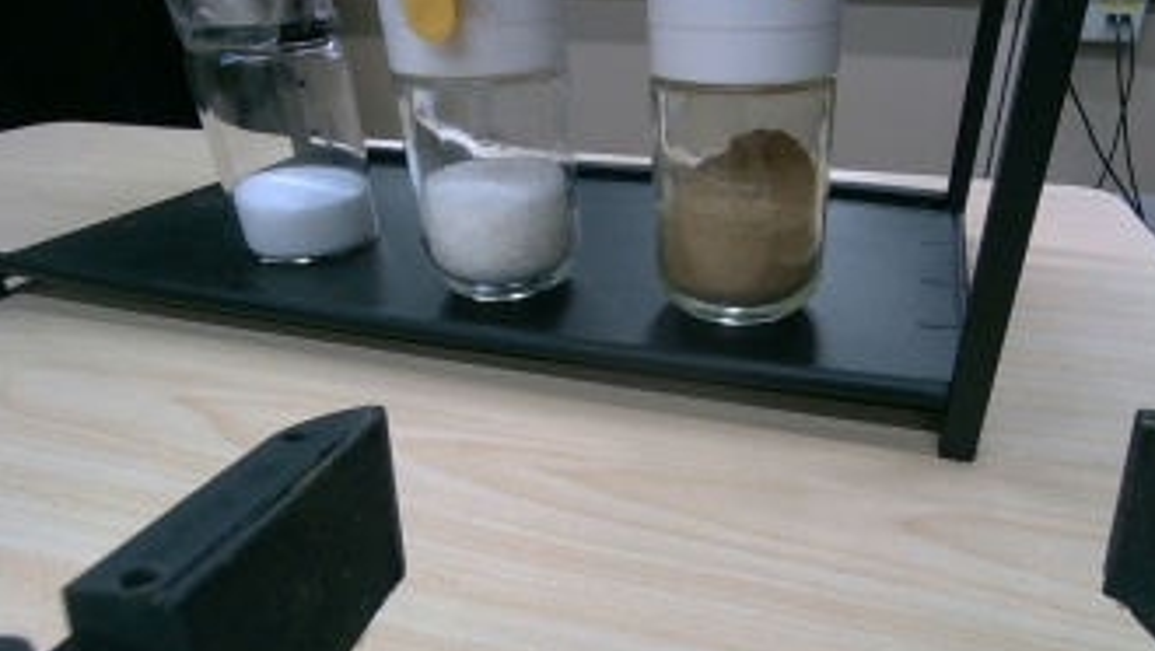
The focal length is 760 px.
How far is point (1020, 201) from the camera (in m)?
0.180
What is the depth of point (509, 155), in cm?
25.5
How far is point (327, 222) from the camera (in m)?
0.317
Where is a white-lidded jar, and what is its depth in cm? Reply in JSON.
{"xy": [467, 12], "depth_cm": 22.4}
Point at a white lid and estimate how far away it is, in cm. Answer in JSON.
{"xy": [740, 15], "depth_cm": 20.9}
